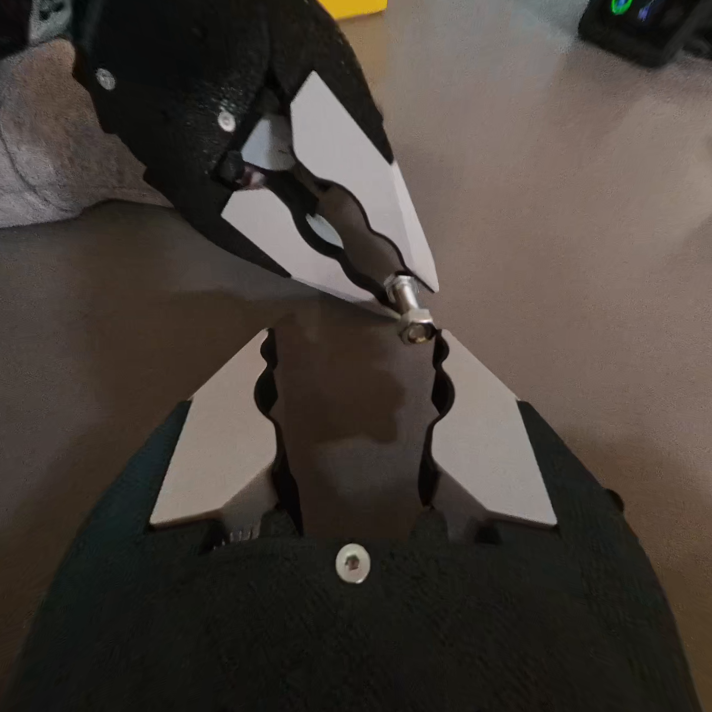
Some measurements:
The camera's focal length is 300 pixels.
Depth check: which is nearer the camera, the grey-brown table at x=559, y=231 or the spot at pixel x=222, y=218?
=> spot at pixel x=222, y=218
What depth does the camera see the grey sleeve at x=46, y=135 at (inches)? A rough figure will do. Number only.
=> 6
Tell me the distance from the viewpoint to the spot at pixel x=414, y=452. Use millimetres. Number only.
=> 153
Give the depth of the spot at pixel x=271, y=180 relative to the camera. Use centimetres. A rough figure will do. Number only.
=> 13
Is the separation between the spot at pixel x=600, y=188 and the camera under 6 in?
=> No
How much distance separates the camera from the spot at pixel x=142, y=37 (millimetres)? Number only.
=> 99
